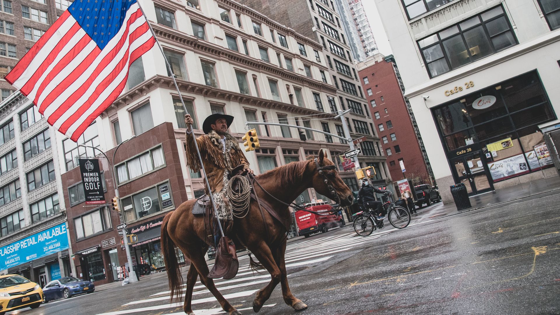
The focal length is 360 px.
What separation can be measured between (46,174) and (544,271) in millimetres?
49475

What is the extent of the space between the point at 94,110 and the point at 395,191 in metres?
66.4

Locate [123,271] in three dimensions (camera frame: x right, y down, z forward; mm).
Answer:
(-14218, 10356, 32625)

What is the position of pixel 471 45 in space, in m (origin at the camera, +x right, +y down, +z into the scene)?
(12.15, -7.11, 22.86)

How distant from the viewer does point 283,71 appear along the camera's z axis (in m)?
48.8

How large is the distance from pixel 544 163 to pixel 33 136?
51007 mm

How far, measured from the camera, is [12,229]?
4578cm

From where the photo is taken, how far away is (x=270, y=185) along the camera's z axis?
575 centimetres

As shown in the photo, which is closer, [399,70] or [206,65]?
[399,70]

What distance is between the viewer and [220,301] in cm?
562

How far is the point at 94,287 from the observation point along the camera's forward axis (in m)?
26.9

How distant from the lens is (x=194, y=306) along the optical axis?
7.23 metres

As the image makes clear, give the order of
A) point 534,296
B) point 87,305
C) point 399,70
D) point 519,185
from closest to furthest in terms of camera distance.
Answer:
point 534,296 < point 87,305 < point 519,185 < point 399,70

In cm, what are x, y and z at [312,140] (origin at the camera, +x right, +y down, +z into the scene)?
(452, -235, 4953)

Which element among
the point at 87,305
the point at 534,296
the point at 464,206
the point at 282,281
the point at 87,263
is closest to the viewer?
the point at 534,296

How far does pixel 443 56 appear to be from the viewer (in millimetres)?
23531

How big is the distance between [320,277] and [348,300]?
2.51 metres

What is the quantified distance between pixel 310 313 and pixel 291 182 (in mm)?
1943

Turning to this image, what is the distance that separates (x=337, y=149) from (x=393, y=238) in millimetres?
43274

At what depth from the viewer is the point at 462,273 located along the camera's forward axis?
4.82 metres

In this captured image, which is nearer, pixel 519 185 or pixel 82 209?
pixel 519 185

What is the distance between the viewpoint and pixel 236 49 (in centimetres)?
4366
